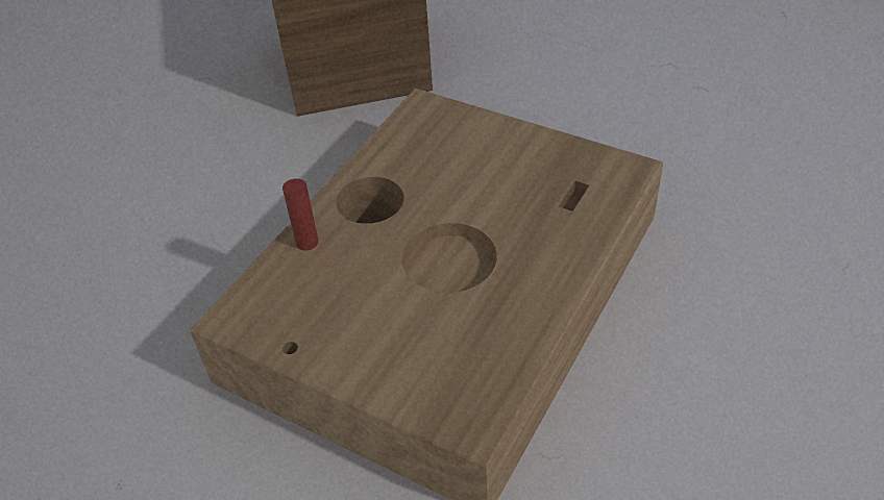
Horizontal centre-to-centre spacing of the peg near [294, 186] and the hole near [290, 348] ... 1.6 in
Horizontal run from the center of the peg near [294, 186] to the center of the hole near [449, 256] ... 1.8 in
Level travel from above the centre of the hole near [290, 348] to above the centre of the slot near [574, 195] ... 4.1 in
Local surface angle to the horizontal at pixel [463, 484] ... 90°
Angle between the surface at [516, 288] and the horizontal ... 0°
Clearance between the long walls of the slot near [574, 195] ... 0.2 in
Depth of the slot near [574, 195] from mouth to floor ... 0.2 in
